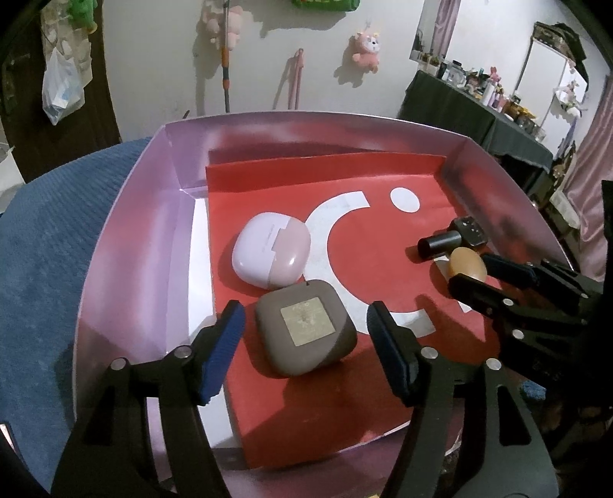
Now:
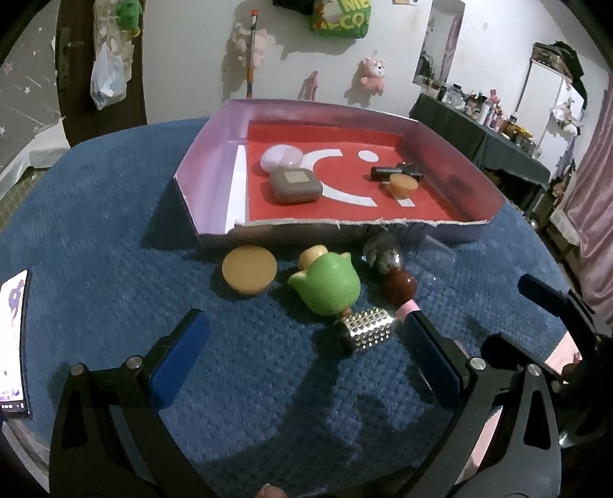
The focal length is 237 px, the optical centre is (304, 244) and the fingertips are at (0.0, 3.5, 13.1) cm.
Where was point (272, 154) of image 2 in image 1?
[255, 252]
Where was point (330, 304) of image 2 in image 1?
out of view
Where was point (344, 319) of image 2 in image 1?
out of view
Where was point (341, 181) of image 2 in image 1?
[375, 271]
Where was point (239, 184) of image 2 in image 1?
[202, 302]
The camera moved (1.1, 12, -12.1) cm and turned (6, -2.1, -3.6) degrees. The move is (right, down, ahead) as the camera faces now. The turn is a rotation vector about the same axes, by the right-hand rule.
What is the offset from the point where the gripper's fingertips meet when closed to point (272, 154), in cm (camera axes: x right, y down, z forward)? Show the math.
Match in image 1: (255, 252)
Lens distortion: small
Corrected for the turn = (255, 252) rotated by (-6, 2.1, 3.6) degrees = (262, 274)
Parallax in y = 274 - 154 = 120 px
Pixels from centre = 274 - 244 = 30 px
Depth = (focal length * move down - pixels from centre * move ahead) / parallax = (237 * 12 - 30 * (-12.1)) / 120 = (2844 - (-363)) / 120 = 3207 / 120 = 26.7 cm
Right of the camera: about -3.8 cm
Down from the camera: about -10.7 cm
Offset = (right, down, depth) - fingertips = (-3.8, -10.7, 26.7) - (0.0, 3.5, 13.1) = (-3.8, -14.2, 13.6) cm
Would closing now pinch that exact spot? no
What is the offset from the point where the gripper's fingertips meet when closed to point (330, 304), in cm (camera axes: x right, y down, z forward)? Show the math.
Match in image 1: out of view, so can't triangulate
Depth: about 14.2 cm
Right of the camera = (x - centre x) * depth / focal length = (330 - 304) * 14.2 / 237 = 1.6 cm
Down from the camera = (y - centre y) * depth / focal length = (304 - 244) * 14.2 / 237 = 3.6 cm
Offset = (right, down, depth) - fingertips = (1.6, 3.6, 14.2) - (0.0, 3.5, 13.1) = (1.6, 0.1, 1.1) cm
Would closing now pinch that exact spot? maybe
